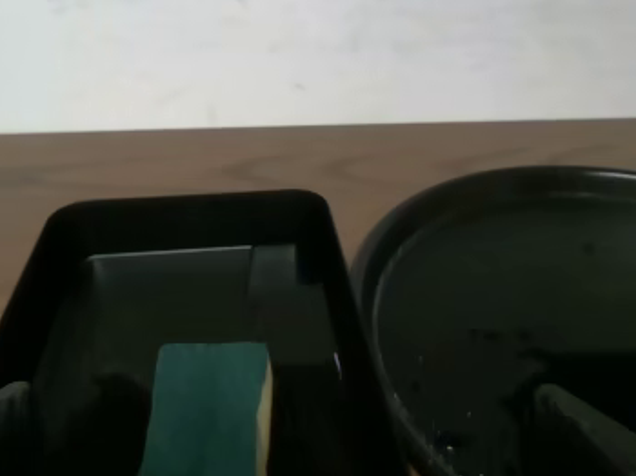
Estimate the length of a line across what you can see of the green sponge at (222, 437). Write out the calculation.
Real size ≈ 5.3 cm
Edges: (146, 437), (268, 437)
Apparent size = 268 - 146 = 122 px
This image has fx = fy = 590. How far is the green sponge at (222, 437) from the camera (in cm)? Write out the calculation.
Depth = focal length × real size / apparent size = 590 × 5.3 / 122 = 25.6 cm
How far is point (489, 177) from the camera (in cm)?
46.9
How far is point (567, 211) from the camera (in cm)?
45.5
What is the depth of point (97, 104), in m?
0.61
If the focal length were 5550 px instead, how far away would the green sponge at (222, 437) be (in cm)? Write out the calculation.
Depth = focal length × real size / apparent size = 5550 × 5.3 / 122 = 241.1 cm
